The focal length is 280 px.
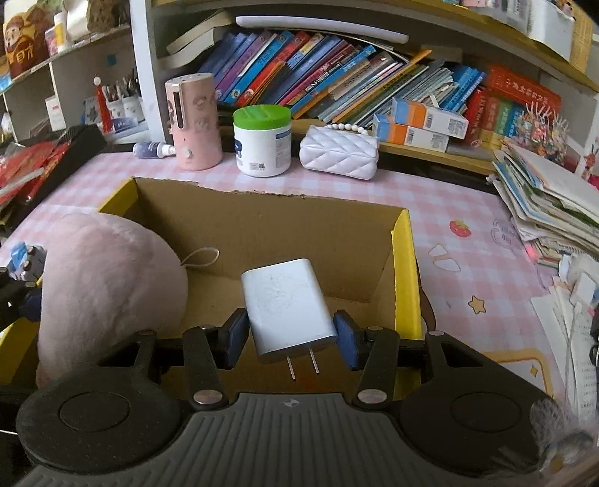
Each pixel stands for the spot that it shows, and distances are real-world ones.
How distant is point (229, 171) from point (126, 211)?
266 mm

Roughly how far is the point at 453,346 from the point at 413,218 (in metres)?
0.343

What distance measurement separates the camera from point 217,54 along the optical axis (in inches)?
18.41

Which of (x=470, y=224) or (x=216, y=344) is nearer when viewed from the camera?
(x=216, y=344)

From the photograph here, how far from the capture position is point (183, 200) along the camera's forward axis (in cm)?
23.1

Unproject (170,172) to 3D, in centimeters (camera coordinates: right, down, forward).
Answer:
(-22.1, -14.2, 47.2)

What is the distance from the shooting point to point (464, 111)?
0.446 meters

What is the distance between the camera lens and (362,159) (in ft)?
1.352

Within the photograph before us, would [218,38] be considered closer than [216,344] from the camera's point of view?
No

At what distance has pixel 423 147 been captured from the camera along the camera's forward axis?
47.3 cm

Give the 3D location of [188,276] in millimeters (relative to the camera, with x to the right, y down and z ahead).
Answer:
(-112, 30, 297)

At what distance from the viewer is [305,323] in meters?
0.129

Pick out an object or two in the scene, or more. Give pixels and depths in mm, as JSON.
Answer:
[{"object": "flat white plug-in charger", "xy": [288, 307], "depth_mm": 136}, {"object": "small spray bottle", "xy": [154, 150], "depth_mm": 502}, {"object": "green-lidded white tub", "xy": [262, 142], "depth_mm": 404}, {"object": "pink cylindrical humidifier", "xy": [195, 120], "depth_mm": 408}, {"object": "pink checked tablecloth", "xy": [468, 210], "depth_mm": 409}, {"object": "white quilted purse", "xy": [339, 156], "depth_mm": 419}]

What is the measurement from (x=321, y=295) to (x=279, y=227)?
0.102m

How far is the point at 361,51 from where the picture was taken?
41.6 cm

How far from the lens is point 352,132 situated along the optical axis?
504mm

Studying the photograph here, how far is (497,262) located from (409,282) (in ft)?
0.942

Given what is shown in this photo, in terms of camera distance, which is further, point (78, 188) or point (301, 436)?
point (78, 188)
